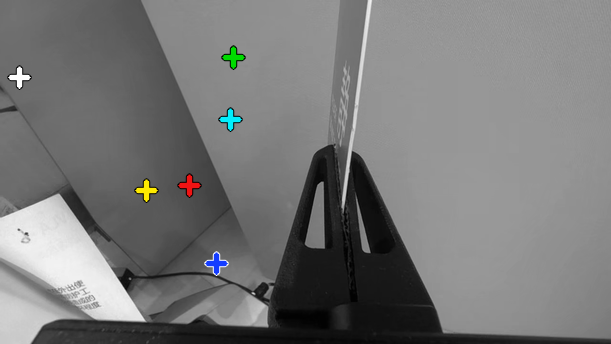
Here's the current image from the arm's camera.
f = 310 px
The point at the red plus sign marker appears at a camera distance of 1.03 m.
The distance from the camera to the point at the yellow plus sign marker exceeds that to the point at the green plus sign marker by 0.46 m.
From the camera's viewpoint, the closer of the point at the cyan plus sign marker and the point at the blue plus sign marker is the point at the cyan plus sign marker.
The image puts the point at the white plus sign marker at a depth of 0.61 m.
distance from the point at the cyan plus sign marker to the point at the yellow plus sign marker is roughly 0.52 m
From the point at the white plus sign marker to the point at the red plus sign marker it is 0.51 m.
